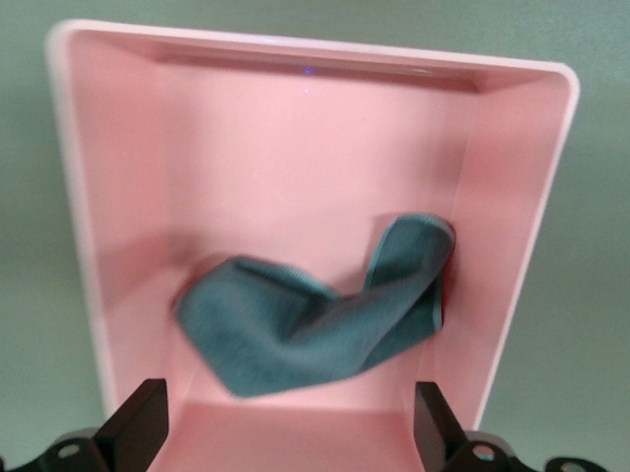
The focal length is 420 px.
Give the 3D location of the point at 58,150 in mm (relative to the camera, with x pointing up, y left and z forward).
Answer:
(62, 185, 305)

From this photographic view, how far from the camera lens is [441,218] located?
1.069 ft

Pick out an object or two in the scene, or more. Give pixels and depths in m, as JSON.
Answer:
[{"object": "bin floor", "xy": [300, 161], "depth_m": 0.307}, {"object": "cloth", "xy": [320, 323], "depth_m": 0.316}]

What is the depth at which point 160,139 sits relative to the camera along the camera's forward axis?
11.75 inches

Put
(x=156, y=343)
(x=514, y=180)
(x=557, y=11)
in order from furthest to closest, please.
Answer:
(x=156, y=343)
(x=557, y=11)
(x=514, y=180)

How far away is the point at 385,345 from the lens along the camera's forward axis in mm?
343

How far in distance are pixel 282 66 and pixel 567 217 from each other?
0.804 ft

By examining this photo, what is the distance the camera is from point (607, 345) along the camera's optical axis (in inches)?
14.58

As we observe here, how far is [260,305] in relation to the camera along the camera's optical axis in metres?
0.32

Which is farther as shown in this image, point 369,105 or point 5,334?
point 5,334

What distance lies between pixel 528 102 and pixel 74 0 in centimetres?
28.5

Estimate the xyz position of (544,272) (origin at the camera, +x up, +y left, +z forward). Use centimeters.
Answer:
(-3.1, -19.1, 34.4)

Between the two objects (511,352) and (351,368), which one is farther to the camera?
(511,352)

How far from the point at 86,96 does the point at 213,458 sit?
0.944ft

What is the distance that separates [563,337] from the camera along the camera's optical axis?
368 millimetres

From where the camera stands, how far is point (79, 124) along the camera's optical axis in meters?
0.20

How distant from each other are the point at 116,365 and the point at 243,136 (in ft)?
0.57

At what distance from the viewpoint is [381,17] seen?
271 mm
